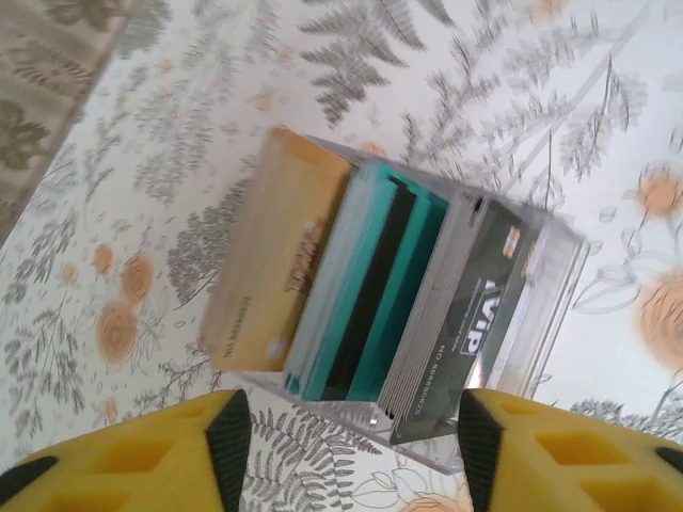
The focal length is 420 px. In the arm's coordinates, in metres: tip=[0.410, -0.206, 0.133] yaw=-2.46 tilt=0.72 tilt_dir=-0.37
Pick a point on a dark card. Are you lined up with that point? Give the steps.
Dark card: pixel (480, 320)
Spot straight below the gripper: (419, 377)
Error right in the image ~ 0.019 m
Error up in the image ~ 0.019 m
Image right, in the arm's axes = (cos(yaw), sin(yaw)) = (cos(-2.46), sin(-2.46)) = (-0.777, -0.630)
Image up, in the arm's axes = (-sin(yaw), cos(yaw)) = (0.630, -0.777)
Move = error right * image right + error up * image up = 0.019 * (-0.777, -0.630) + 0.019 * (0.630, -0.777) = (-0.003, -0.027) m
New position = tip + move = (0.410, -0.206) + (-0.003, -0.027) = (0.407, -0.233) m
Length of the move = sqrt((-0.003)**2 + (-0.027)**2) = 0.027 m
Lined up (within 0.02 m)? 0.027 >= 0.02, so no
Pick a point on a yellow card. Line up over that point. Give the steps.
Yellow card: pixel (267, 267)
Spot straight below the gripper: (419, 377)
Error right in the image ~ -0.053 m
Error up in the image ~ 0.041 m
Image right, in the arm's axes = (cos(yaw), sin(yaw)) = (cos(-2.46), sin(-2.46)) = (-0.777, -0.630)
Image up, in the arm's axes = (-sin(yaw), cos(yaw)) = (0.630, -0.777)
Move = error right * image right + error up * image up = -0.053 * (-0.777, -0.630) + 0.041 * (0.630, -0.777) = (0.067, 0.002) m
New position = tip + move = (0.410, -0.206) + (0.067, 0.002) = (0.477, -0.204) m
Length of the move = sqrt(0.067**2 + 0.002**2) = 0.067 m
Lined up to begin with (within 0.02 m)? 0.067 >= 0.02, so no
